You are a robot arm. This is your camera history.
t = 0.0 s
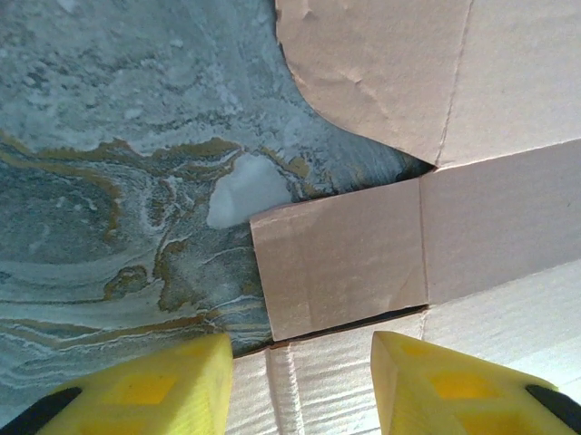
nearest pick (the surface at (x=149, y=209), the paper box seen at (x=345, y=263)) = the surface at (x=149, y=209)
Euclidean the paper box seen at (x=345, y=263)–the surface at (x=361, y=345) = 3.2 centimeters
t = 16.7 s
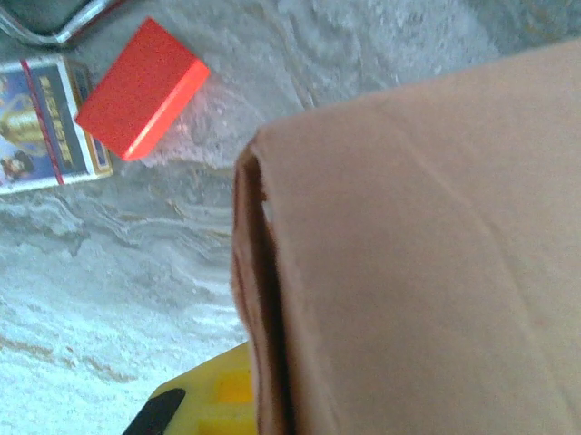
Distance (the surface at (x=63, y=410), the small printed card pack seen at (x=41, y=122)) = 18.5 centimeters
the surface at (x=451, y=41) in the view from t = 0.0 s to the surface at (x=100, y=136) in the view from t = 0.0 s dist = 8.1 centimeters
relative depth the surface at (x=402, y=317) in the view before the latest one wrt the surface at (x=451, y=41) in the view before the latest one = 2.8 centimeters
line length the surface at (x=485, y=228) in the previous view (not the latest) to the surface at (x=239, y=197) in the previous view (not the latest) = 7.8 centimeters
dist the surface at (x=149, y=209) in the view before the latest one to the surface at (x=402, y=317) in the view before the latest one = 8.1 centimeters
